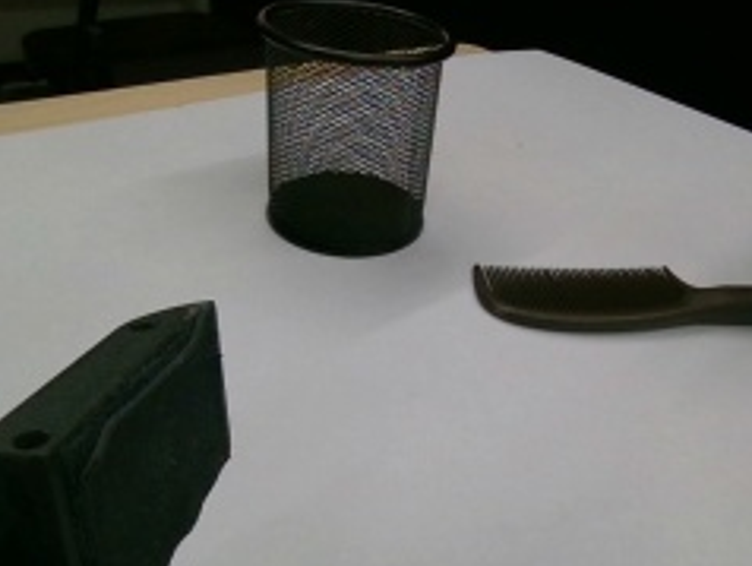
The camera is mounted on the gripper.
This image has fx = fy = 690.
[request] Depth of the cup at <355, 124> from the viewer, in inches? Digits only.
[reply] 11.9
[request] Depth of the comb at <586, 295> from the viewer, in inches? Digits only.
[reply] 13.2
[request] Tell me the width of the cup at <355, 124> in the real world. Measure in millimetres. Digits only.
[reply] 76
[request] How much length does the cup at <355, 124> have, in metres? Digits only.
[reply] 0.127
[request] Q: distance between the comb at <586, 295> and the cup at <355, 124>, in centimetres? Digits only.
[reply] 13.4
